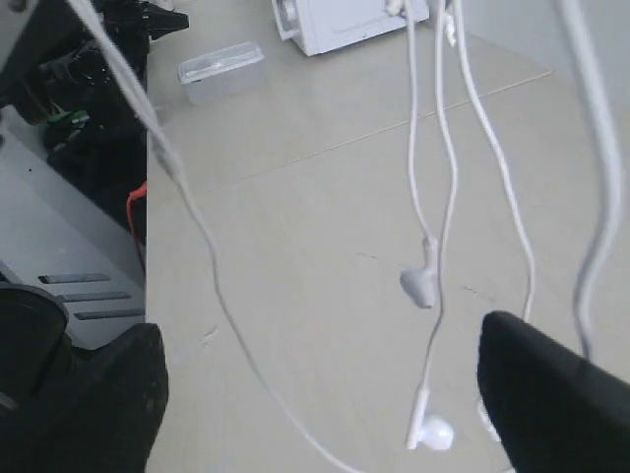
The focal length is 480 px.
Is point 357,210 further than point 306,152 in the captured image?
No

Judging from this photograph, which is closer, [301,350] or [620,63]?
[301,350]

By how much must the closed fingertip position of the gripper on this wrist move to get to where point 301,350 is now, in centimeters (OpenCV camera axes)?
(-1.3, 9.8, 36.4)

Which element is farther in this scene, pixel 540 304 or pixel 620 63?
pixel 620 63

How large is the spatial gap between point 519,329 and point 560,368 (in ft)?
0.054

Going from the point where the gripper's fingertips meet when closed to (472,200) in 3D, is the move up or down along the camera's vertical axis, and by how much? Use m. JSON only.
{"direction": "up", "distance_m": 0.055}

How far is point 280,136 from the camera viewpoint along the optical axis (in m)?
0.847

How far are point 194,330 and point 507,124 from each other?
1.712ft

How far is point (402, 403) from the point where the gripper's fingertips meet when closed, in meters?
0.333

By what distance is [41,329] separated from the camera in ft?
1.195

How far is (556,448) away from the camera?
3.41 inches

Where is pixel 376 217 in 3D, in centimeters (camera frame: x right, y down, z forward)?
(8.0, -0.1, 61.8)

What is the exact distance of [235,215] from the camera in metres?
0.691

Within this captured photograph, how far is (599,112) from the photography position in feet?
2.190

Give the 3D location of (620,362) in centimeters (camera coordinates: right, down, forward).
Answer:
(25.4, 12.0, 40.6)

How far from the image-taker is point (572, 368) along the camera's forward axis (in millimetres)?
88

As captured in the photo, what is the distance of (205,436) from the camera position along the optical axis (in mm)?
436

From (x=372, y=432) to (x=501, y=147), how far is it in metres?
0.440

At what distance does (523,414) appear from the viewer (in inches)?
3.89

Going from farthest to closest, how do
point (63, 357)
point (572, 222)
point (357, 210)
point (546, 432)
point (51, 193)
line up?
point (51, 193)
point (357, 210)
point (572, 222)
point (63, 357)
point (546, 432)

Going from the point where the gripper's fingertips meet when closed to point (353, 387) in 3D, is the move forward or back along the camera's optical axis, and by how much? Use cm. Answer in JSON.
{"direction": "forward", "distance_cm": 32.0}

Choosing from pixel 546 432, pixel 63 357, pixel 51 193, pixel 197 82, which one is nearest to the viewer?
pixel 546 432

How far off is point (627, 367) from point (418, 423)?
0.582 feet

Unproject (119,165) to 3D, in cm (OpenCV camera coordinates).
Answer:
(-47.1, -12.8, 118.4)

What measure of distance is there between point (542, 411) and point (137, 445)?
81 millimetres

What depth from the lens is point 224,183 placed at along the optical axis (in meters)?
0.764

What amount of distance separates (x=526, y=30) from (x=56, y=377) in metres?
0.861
